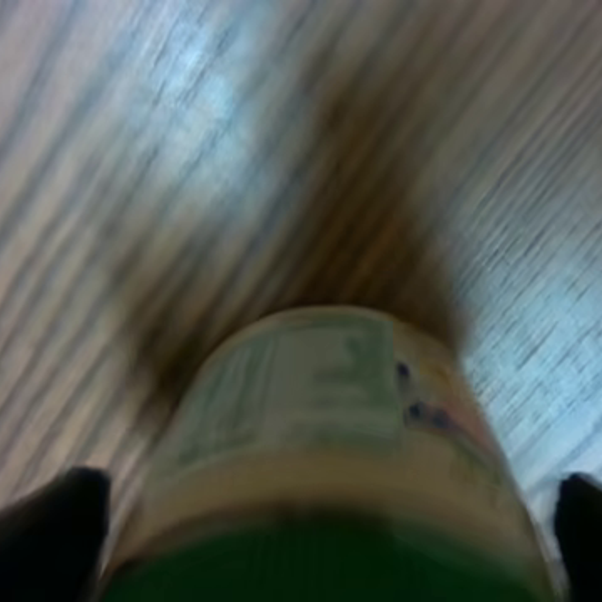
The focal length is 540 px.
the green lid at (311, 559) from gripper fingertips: 36 mm.
